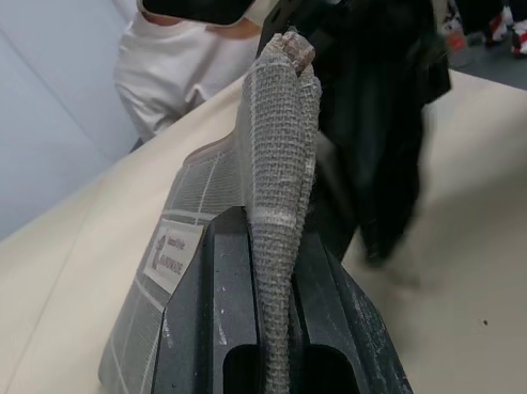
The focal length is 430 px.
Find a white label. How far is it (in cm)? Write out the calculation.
Location: (175, 243)
Endpoints: (160, 284), (183, 223)
Apparent size = sqrt((183 - 160)^2 + (284 - 223)^2) = 65 px
Physical size: about 2.5 cm
Depth = focal length * physical size / apparent size = 430 * 2.5 / 65 = 16.5 cm
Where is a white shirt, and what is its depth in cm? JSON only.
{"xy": [152, 87], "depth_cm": 91.2}
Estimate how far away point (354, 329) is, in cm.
6.3
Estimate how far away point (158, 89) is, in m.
0.91
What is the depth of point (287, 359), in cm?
6.4
